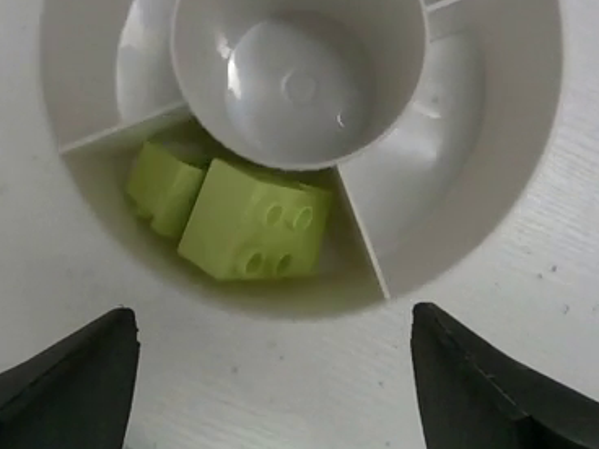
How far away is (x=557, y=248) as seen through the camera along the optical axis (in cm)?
27.6

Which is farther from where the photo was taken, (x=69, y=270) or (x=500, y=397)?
(x=69, y=270)

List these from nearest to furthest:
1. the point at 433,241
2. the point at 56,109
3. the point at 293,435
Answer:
the point at 56,109
the point at 433,241
the point at 293,435

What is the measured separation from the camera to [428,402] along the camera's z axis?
0.13 metres

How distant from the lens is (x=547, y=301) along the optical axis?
10.96 inches

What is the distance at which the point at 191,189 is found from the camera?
19.8cm

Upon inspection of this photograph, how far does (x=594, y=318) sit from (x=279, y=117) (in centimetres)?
16.2

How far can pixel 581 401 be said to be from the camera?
89 mm

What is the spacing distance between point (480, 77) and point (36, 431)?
227 mm

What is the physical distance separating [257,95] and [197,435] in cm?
15.0

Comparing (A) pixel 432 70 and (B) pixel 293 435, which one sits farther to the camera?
(B) pixel 293 435

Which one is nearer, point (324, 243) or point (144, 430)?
point (324, 243)

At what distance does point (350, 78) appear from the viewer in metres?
0.24

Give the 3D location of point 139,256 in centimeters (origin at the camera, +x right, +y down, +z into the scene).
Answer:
(-4.6, 0.9, 18.5)

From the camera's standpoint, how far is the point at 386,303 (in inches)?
7.15

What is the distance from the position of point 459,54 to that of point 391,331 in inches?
4.71

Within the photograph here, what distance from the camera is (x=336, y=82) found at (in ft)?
0.81

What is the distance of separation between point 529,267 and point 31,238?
21.5cm

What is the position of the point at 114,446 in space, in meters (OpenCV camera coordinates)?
(-0.038, 0.045, 0.130)

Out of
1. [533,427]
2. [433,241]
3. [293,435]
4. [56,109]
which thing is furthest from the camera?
[293,435]

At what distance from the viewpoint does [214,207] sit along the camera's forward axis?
0.629ft

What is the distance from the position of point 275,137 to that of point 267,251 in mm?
70

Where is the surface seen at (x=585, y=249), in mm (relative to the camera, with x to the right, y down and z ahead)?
(123, 11, 276)
